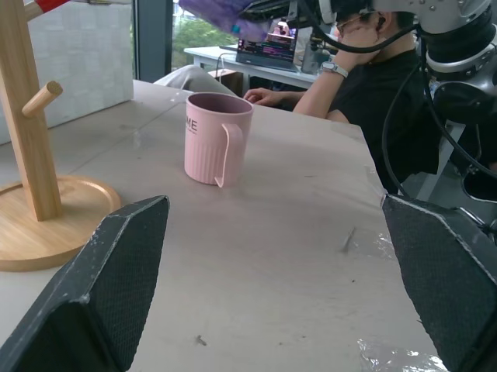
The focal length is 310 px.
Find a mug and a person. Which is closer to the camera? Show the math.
Mug: pixel (217, 138), depth ≈ 33.9 cm
Person: pixel (365, 84), depth ≈ 82.0 cm
Depths: 33.9 < 82.0
Answer: mug
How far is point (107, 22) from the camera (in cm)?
49.6
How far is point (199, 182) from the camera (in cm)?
38.2
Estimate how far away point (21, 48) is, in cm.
20.4
